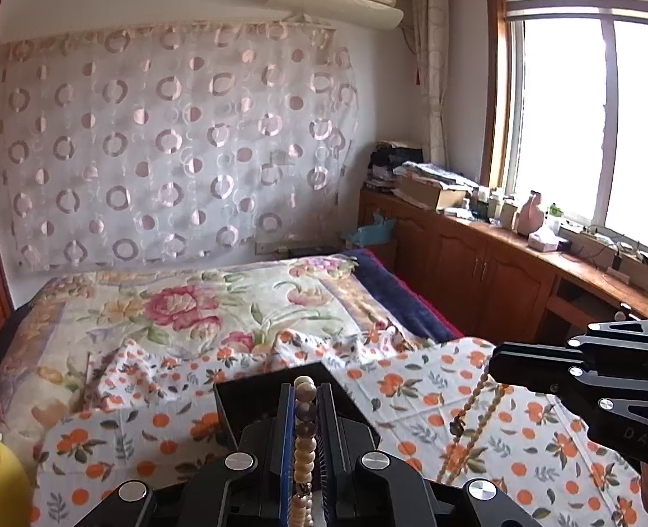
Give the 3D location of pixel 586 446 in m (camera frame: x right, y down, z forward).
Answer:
(0.364, 0.228, 0.315)

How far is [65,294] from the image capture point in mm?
1025

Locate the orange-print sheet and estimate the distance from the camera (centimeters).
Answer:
(419, 376), 45.5 centimeters

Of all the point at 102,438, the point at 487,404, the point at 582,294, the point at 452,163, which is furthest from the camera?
the point at 452,163

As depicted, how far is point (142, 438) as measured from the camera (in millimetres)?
306

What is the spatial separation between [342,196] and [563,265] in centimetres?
154.3

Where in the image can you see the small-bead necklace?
(478, 428)

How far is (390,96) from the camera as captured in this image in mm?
2283

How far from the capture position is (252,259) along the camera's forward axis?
2275 mm

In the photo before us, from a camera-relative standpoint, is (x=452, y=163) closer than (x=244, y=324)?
No

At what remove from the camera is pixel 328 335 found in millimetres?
1027

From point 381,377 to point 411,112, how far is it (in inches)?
94.61

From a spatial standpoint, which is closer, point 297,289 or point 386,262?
point 297,289

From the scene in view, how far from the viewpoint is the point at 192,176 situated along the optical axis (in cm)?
192.0

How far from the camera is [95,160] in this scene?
161.2 cm

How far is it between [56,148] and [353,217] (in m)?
2.043

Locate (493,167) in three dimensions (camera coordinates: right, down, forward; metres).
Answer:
(1.045, -0.617, 1.895)

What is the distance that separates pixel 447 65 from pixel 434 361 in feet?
7.329

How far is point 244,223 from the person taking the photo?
2.165 meters
